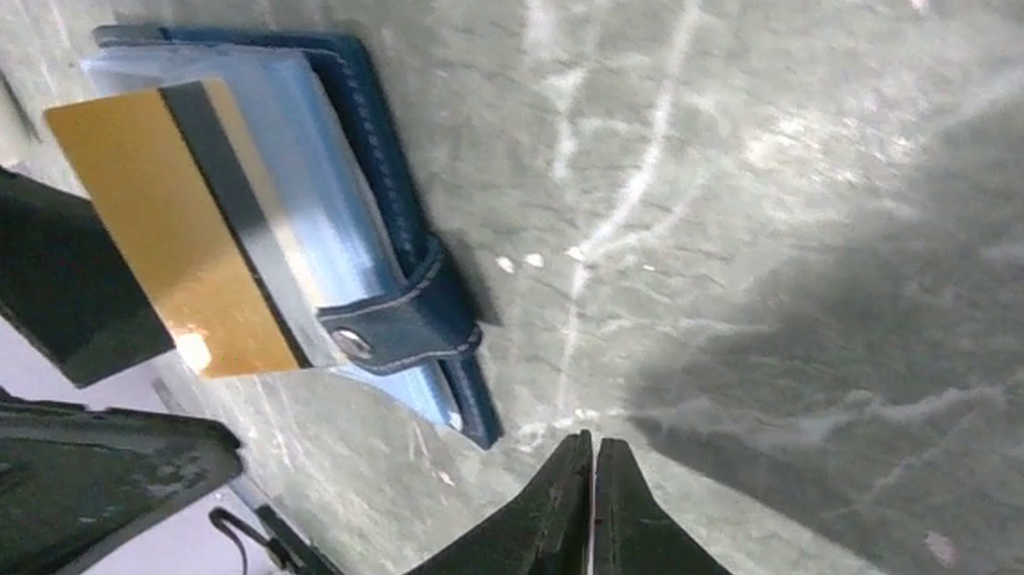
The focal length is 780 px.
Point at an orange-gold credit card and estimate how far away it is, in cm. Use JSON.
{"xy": [118, 136], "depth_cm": 19.1}
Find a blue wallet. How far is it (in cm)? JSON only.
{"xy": [410, 328], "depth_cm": 17.4}
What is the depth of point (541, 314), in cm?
15.7
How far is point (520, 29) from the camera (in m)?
0.116
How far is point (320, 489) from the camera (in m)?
0.429
